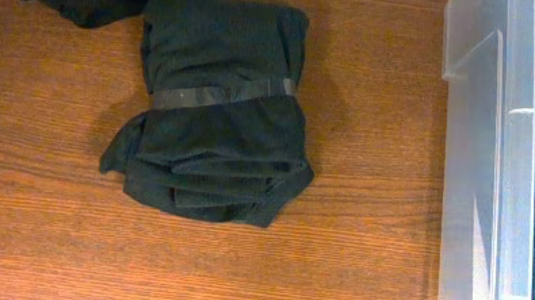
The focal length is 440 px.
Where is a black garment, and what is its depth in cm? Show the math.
Location: (209, 157)
Opposite edges: (200, 220), (227, 0)
Span in pixels = √((227 − 200)² + (220 − 0)²) = 222 px
Physical span ≈ 15.3 cm
Depth = focal length × physical span / span in pixels = 440 × 15.3 / 222 = 30.3 cm
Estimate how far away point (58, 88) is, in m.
0.334
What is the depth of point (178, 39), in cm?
29.9
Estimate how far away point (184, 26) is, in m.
0.299
